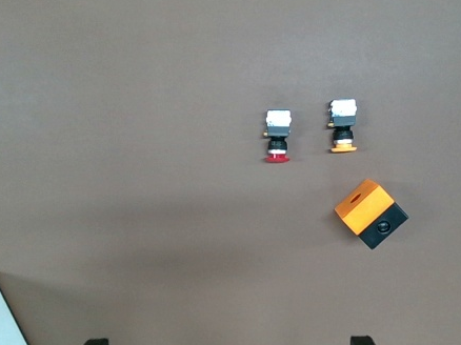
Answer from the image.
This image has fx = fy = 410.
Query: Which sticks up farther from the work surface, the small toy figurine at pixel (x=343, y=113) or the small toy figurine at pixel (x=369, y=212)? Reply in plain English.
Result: It's the small toy figurine at pixel (x=369, y=212).
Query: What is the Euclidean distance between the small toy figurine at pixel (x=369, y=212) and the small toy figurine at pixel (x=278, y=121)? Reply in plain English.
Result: Straight line: 0.187 meters.
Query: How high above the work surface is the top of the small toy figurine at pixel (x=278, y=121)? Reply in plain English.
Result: It reaches 0.030 meters.
